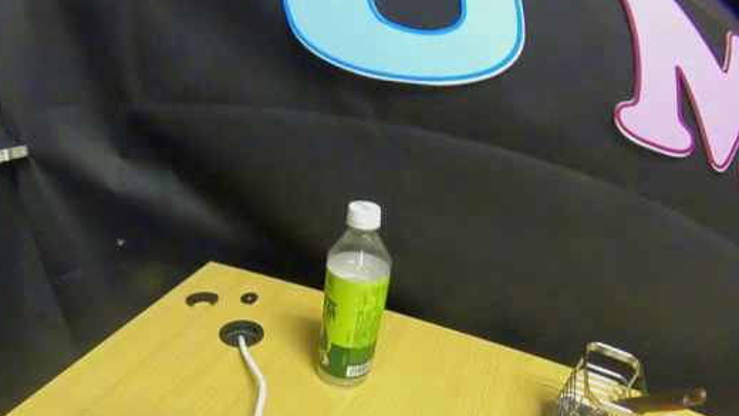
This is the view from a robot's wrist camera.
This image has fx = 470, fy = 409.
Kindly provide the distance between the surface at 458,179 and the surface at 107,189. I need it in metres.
0.567
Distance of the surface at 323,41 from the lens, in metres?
0.579
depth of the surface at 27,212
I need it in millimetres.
680
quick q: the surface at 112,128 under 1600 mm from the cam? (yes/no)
Yes
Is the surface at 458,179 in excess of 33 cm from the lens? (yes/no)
Yes
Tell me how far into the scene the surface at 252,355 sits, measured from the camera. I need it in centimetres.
50.8
